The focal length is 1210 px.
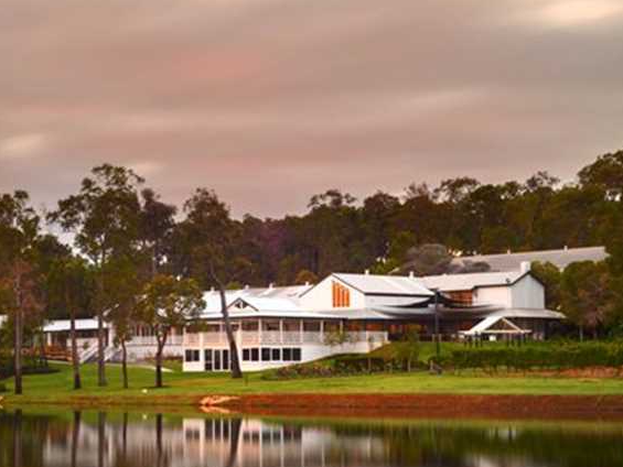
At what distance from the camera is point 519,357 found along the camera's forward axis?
233 ft

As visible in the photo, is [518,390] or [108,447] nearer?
[108,447]

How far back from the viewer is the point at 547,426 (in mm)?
50974

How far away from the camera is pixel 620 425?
165ft

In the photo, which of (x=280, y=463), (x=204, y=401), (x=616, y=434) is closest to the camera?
(x=280, y=463)

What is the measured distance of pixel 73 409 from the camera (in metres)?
71.2

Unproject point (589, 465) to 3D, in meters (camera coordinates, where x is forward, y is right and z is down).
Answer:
(36.24, 8.22, 6.88)

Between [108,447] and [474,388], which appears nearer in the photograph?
[108,447]

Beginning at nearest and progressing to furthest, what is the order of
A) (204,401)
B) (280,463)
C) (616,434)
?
(280,463)
(616,434)
(204,401)

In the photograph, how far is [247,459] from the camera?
132 feet

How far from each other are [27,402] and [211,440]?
30139mm

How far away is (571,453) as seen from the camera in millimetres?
39975

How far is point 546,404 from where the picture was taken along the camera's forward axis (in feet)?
192

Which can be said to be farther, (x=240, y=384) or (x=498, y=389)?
(x=240, y=384)

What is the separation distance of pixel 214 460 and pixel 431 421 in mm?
18076

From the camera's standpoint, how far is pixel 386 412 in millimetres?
61722

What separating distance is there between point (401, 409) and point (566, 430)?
1461 cm

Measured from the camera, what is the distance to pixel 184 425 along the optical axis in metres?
56.3

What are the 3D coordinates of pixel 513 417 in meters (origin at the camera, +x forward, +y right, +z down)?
(56.61, 9.35, 8.57)

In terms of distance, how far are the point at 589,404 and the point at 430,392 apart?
28.4ft

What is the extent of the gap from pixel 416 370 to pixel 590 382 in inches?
728

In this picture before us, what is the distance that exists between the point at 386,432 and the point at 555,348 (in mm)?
22817

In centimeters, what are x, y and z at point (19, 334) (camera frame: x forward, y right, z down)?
(7884, -1918, 663)
